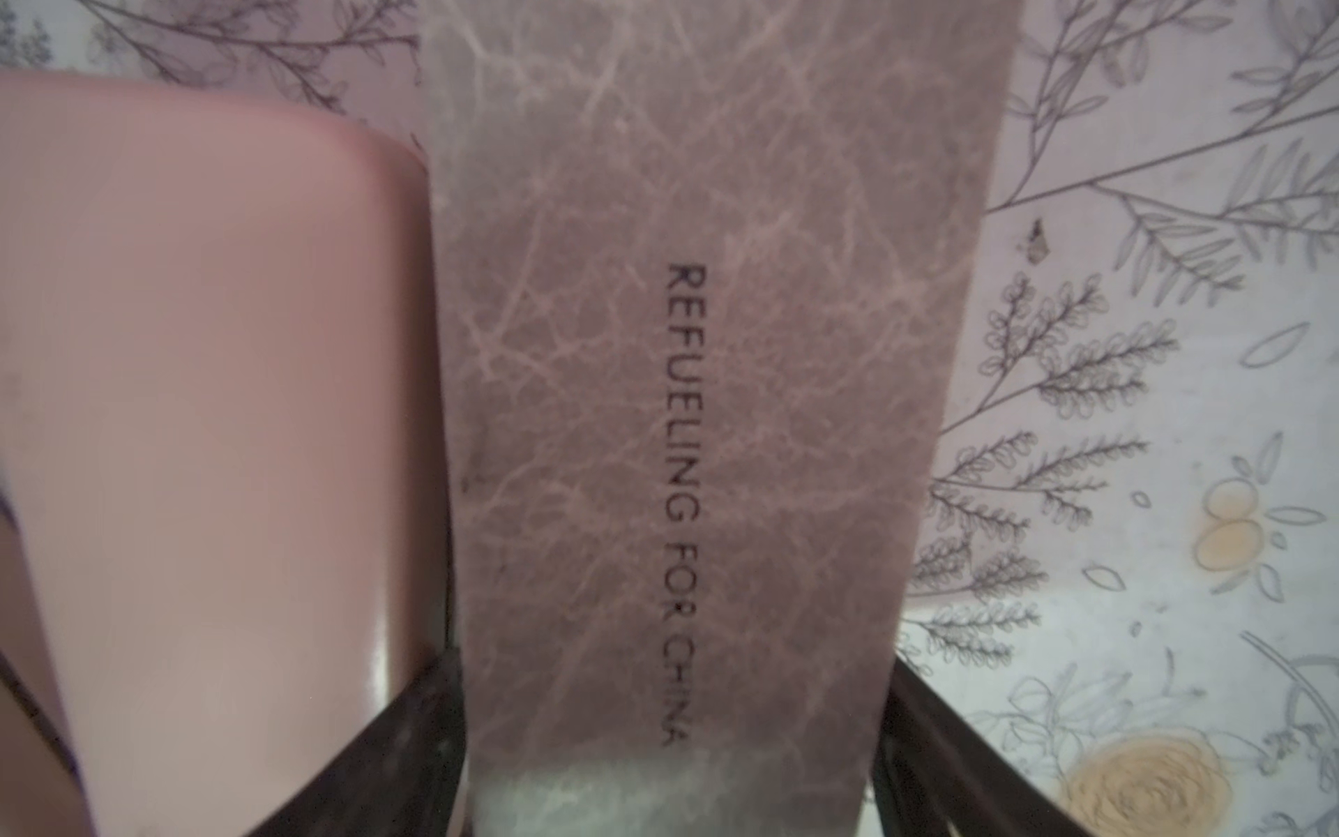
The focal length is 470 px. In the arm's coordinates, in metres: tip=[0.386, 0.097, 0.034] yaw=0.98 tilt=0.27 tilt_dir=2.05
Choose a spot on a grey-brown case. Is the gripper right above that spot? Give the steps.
Grey-brown case: at (689, 326)
Going straight down, the gripper lands at: (665, 682)
Gap right in the image ≈ 0.000 m
Gap up in the image ≈ 0.068 m
Image right, in the arm's axes = (cos(yaw), sin(yaw)) = (cos(0.98), sin(0.98)) = (0.557, 0.830)
Image up, in the arm's axes = (-sin(yaw), cos(yaw)) = (-0.830, 0.557)
Move = gap right × image right + gap up × image up = 0.000 × (0.557, 0.830) + 0.068 × (-0.830, 0.557) = (-0.056, 0.038) m
Goal = tip + move = (0.386, 0.097) + (-0.056, 0.038) = (0.330, 0.135) m
Length of the move = √((-0.056)² + 0.038²) = 0.068 m
Lined up (within 0.02 m)? 0.068 ≥ 0.02, so no
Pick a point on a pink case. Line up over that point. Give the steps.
Pink case: at (218, 398)
Going straight down, the gripper lands at: (665, 682)
Gap right in the image ≈ -0.067 m
Gap up in the image ≈ 0.057 m
Image right, in the arm's axes = (cos(yaw), sin(yaw)) = (cos(0.98), sin(0.98)) = (0.557, 0.830)
Image up, in the arm's axes = (-sin(yaw), cos(yaw)) = (-0.830, 0.557)
Move = gap right × image right + gap up × image up = -0.067 × (0.557, 0.830) + 0.057 × (-0.830, 0.557) = (-0.085, -0.024) m
Goal = tip + move = (0.386, 0.097) + (-0.085, -0.024) = (0.301, 0.073) m
Length of the move = √((-0.085)² + (-0.024)²) = 0.088 m
Lined up before the move (within 0.02 m)? 0.088 ≥ 0.02, so no
